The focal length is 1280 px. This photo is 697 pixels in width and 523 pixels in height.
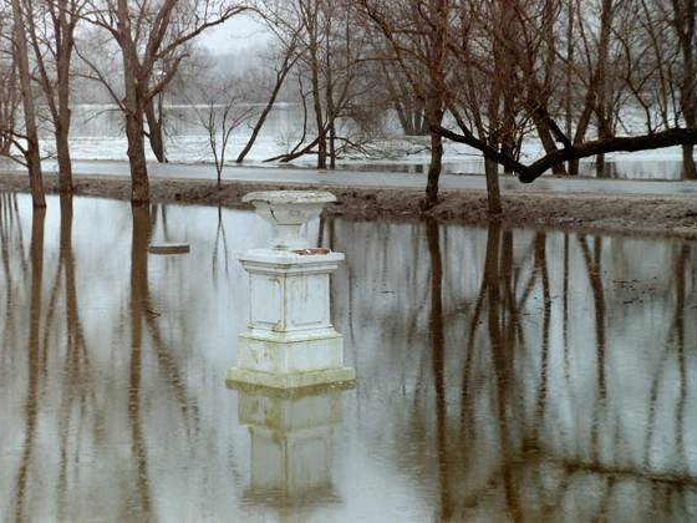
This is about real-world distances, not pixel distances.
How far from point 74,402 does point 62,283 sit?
7829 millimetres

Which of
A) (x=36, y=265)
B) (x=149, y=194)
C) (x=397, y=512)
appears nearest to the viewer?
(x=397, y=512)

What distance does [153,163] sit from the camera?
48.4 m

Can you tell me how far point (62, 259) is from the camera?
20.3 meters

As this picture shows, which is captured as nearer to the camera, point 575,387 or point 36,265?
point 575,387

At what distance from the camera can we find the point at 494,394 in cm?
1004

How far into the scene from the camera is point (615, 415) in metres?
9.29

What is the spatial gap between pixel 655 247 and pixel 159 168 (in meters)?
25.7

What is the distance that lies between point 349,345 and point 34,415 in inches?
150

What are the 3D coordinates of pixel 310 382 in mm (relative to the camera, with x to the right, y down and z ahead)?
(-294, 939, 9904)

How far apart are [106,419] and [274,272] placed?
167 cm

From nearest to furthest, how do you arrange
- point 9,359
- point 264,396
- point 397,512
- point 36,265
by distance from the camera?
1. point 397,512
2. point 264,396
3. point 9,359
4. point 36,265

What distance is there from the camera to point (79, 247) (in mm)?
22377

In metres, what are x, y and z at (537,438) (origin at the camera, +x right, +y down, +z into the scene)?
(1.26, 1.19, 8.58)

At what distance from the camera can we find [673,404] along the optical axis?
9641mm

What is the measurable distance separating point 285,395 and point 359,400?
561 millimetres

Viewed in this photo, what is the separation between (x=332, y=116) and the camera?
41.3m

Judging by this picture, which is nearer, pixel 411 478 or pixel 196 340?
pixel 411 478

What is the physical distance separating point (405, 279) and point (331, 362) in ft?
25.7

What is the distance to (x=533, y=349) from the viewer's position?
1211 cm

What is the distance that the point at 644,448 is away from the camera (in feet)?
27.2

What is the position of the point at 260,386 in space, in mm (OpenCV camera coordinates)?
(-681, 971, 9931)

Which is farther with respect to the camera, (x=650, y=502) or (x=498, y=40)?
(x=498, y=40)
